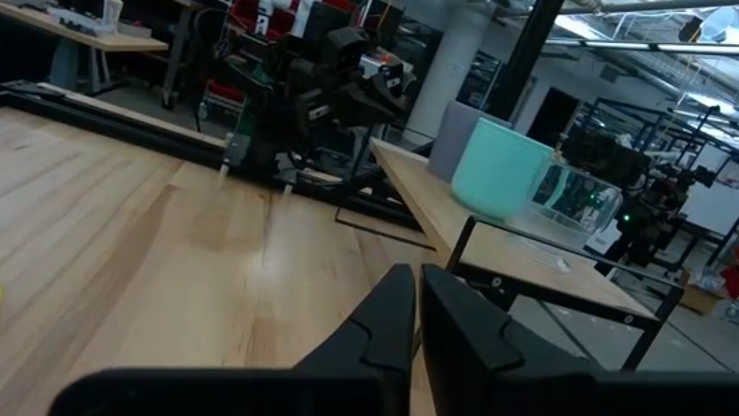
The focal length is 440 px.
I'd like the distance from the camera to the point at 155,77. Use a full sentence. The distance from the camera to the point at 155,77 is 355.1cm.
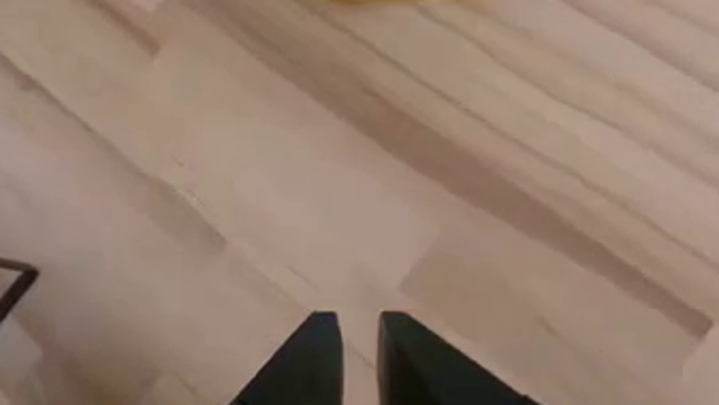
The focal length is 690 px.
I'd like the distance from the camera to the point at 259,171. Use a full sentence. The distance from the camera to the point at 259,171 is 46.6cm.
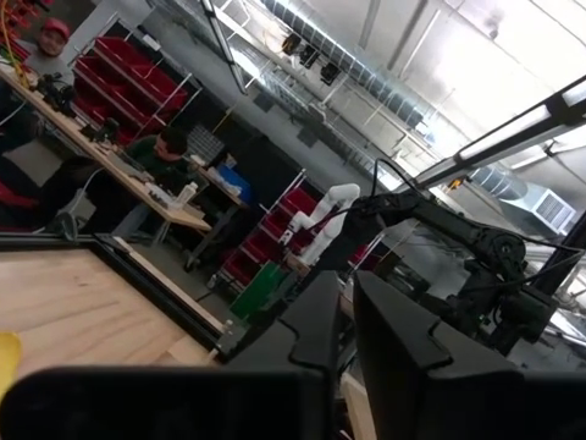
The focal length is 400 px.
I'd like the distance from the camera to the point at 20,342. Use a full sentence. The distance from the camera to the point at 20,342 is 41.1cm.
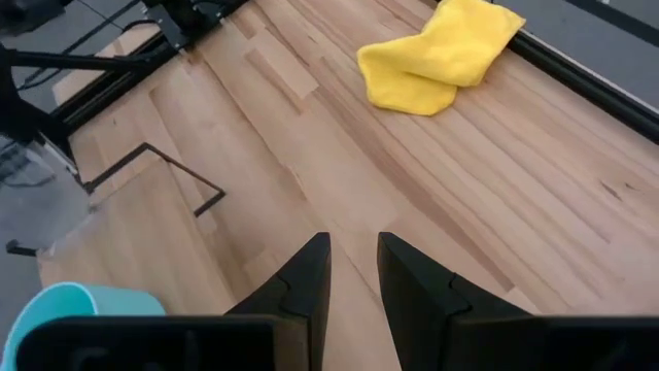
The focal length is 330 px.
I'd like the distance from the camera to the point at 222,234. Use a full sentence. The distance from the camera to the point at 222,234 is 52.0cm.
